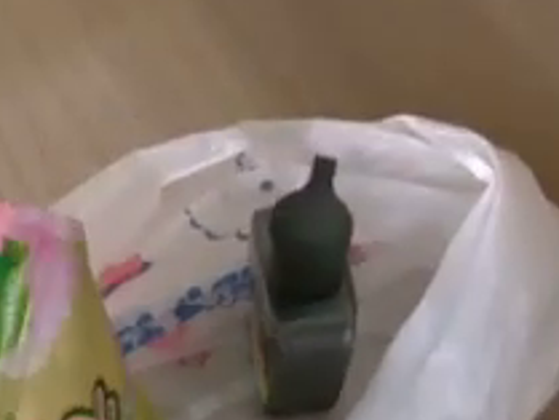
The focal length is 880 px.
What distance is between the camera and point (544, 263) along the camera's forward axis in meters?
0.346

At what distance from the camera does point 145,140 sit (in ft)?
1.513

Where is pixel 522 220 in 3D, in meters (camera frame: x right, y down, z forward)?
(0.090, 0.005, 0.336)

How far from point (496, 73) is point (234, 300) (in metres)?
0.189

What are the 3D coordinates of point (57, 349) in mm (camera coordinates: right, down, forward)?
(-68, 42, 260)

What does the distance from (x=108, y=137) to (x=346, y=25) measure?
144 millimetres

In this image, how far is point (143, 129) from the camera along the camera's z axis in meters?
0.464

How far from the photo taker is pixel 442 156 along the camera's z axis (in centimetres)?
33.8

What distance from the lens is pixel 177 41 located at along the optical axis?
49.4 cm

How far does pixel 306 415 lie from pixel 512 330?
106 millimetres

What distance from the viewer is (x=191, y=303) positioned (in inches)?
15.68

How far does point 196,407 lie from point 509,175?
0.167 meters

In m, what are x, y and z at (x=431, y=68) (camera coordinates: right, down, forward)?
(0.079, -0.073, 0.481)

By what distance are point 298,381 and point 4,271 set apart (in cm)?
14.4

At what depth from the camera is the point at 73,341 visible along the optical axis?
0.869ft

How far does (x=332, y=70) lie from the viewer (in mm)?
482

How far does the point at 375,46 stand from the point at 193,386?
0.212 m

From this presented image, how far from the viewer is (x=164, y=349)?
39.8cm
